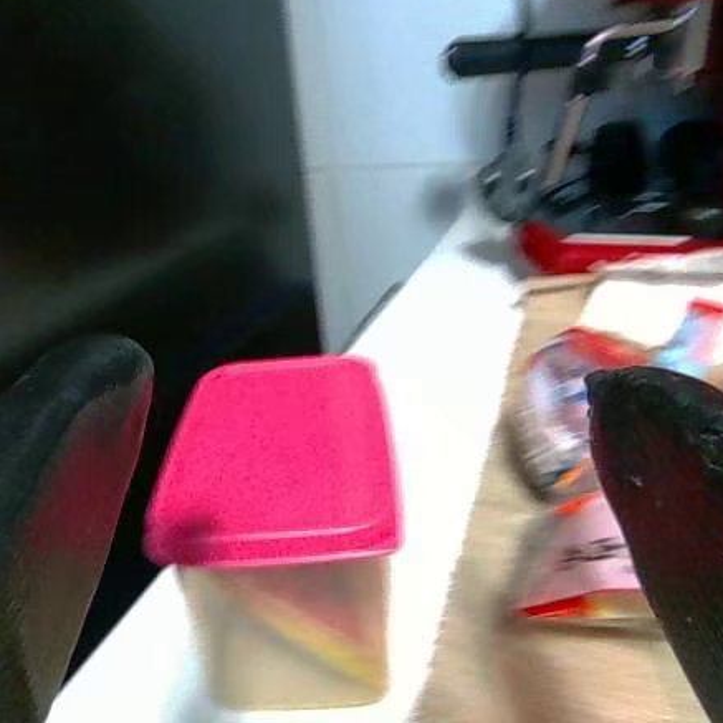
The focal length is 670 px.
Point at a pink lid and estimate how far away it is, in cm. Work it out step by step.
Location: (277, 470)
Edge pixels: (163, 471), (391, 453)
Size in the image = sqrt((391 - 163)^2 + (471 - 453)^2) = 229 px
Actual size ≈ 6.1 cm
Distance = focal length * actual size / size in the image = 670 * 6.1 / 229 = 17.8 cm
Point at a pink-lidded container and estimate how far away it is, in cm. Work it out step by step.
Location: (273, 515)
Edge pixels: (146, 538), (400, 529)
Size in the image = sqrt((400 - 146)^2 + (538 - 529)^2) = 254 px
Actual size ≈ 6.0 cm
Distance = focal length * actual size / size in the image = 670 * 6.0 / 254 = 15.8 cm
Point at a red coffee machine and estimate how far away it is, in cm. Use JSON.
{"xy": [589, 186], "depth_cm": 51.9}
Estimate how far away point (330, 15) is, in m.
0.627
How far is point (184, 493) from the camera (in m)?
0.167
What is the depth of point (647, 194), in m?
0.482
